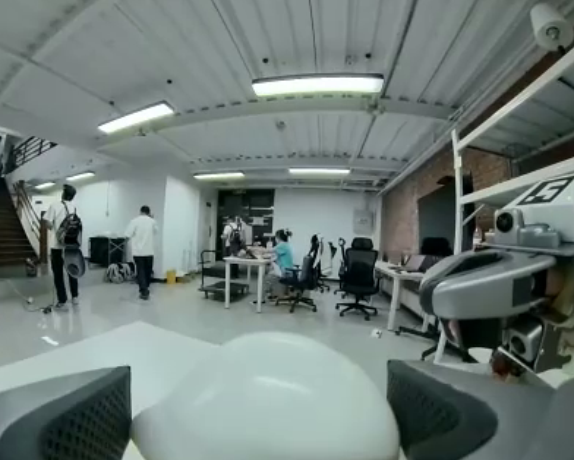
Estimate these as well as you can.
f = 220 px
camera range to the spot at pixel (327, 150):
15.0 ft.
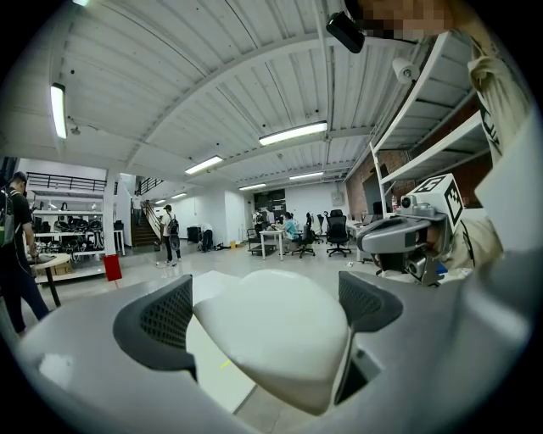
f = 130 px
camera range to the spot at pixel (376, 183):
6.5 ft.
